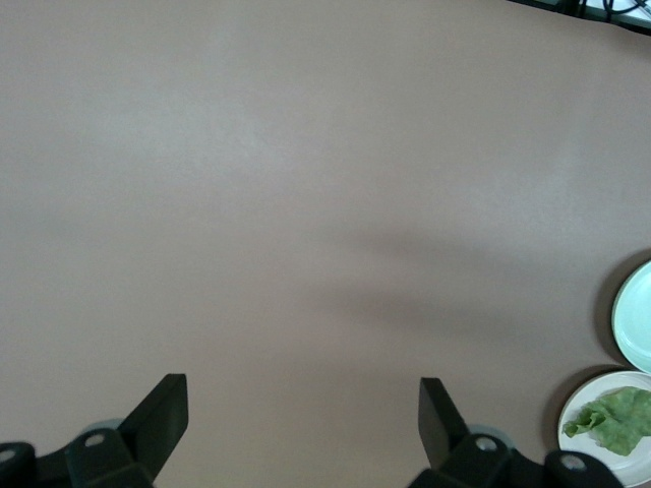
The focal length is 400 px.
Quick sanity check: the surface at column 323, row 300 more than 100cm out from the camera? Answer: Nope
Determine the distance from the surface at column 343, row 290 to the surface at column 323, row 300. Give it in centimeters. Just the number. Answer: 3.3
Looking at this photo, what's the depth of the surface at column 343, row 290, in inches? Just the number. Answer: 23.5
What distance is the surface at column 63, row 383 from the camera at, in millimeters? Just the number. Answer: 611
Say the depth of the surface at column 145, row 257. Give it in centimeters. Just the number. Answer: 58.4
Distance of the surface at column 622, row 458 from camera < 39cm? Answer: Nope
